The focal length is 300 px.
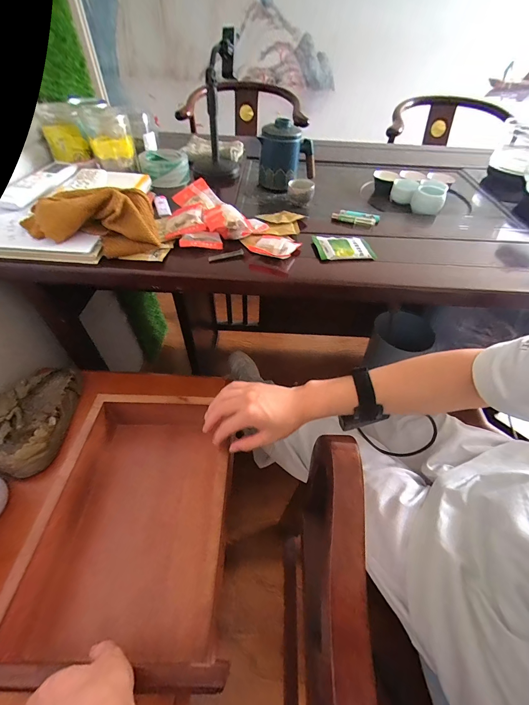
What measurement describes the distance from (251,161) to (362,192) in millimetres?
308

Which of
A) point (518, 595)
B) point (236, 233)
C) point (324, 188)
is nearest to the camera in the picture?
point (518, 595)

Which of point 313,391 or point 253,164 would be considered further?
point 253,164

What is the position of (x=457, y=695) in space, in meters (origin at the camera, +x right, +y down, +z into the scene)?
(0.196, 0.349, 0.302)

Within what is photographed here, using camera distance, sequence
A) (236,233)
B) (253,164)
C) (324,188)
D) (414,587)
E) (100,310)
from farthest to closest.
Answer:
1. (100,310)
2. (253,164)
3. (324,188)
4. (236,233)
5. (414,587)

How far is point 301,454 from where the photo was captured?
0.551 m

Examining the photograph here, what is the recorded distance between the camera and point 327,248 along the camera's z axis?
1.610 feet

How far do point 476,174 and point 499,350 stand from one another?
2.396 feet

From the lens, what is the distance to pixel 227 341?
1.326 metres

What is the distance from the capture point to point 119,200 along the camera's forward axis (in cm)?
42.8

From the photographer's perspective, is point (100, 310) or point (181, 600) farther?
point (100, 310)

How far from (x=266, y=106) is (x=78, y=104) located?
1041 millimetres

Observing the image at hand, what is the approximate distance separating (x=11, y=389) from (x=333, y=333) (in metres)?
1.066

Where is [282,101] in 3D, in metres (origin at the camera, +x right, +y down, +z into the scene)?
(0.080, -1.105, 1.309)

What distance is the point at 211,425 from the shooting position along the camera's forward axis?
1.347 feet

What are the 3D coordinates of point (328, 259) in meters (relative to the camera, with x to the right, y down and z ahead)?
(0.104, -0.151, 0.482)

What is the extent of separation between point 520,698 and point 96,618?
432 mm

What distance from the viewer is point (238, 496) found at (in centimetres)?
89.2

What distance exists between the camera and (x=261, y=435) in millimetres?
389

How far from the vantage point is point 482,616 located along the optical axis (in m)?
0.307

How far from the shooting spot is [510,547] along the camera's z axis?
1.046 ft

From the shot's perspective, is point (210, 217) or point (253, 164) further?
point (253, 164)

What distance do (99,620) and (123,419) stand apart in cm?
25.6
